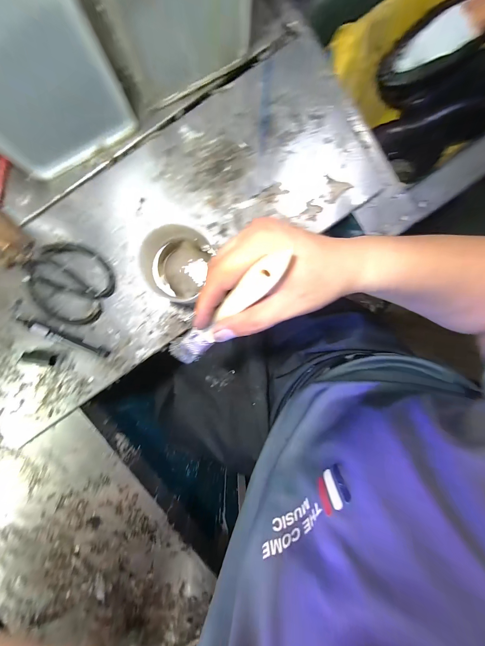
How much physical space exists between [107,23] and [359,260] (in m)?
0.31

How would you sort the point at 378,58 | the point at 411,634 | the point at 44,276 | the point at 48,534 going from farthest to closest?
the point at 378,58
the point at 48,534
the point at 44,276
the point at 411,634

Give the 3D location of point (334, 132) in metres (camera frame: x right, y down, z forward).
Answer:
(0.131, -0.272, 0.326)

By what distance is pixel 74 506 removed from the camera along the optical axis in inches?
13.56

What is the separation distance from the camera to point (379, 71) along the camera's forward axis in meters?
0.41

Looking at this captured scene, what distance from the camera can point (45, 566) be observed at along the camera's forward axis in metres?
0.35

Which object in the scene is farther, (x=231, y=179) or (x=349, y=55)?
(x=349, y=55)

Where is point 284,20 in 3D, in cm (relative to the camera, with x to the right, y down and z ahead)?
(5.8, -41.9, 31.7)

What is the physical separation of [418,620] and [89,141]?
0.52 metres

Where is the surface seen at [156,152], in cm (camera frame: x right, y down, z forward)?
(-11.6, -23.2, 31.1)

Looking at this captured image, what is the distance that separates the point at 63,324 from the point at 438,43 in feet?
2.40

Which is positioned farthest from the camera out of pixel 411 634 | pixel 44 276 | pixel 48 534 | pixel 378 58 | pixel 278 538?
pixel 378 58

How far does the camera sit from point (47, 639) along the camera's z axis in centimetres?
36.5

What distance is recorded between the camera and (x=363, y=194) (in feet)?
1.12

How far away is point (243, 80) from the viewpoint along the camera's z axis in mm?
314

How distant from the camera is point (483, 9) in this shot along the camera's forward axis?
0.35 meters

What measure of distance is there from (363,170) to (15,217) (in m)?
0.49

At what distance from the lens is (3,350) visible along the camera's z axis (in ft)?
1.04

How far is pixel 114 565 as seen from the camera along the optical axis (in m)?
0.36

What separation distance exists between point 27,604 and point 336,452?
1.743 feet

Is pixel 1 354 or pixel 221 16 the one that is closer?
pixel 221 16

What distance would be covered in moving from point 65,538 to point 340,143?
0.72 meters

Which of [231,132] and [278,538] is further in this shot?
[231,132]
